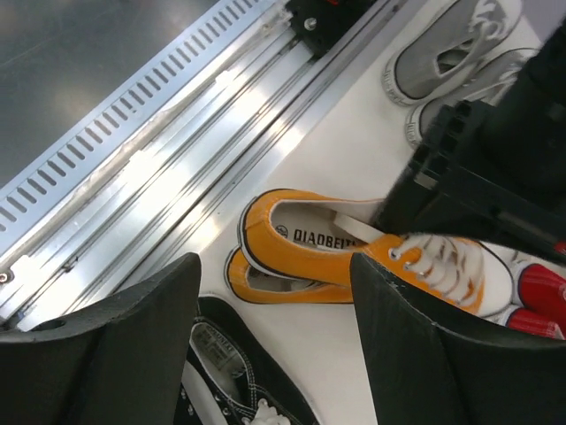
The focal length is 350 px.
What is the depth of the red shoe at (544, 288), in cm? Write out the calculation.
Actual span ≈ 5.5 cm
Endpoints: (531, 310), (554, 273)
Span in pixels = √((554 - 531)² + (310 - 273)²) = 44 px
Distance from the camera = focal length × actual span / span in pixels = 350 × 5.5 / 44 = 43.8 cm
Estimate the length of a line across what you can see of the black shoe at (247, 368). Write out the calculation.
Actual span ≈ 6.5 cm
Endpoints: (214, 396), (267, 353)
Span in pixels = √((267 - 214)² + (396 - 353)²) = 68 px
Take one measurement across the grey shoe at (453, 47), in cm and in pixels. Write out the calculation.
Actual span ≈ 7.9 cm
Endpoints: (430, 23), (474, 68)
Span in pixels = √((474 - 430)² + (68 - 23)²) = 63 px
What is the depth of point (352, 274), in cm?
14.4
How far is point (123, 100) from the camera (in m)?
0.33
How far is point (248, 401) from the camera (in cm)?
29.3
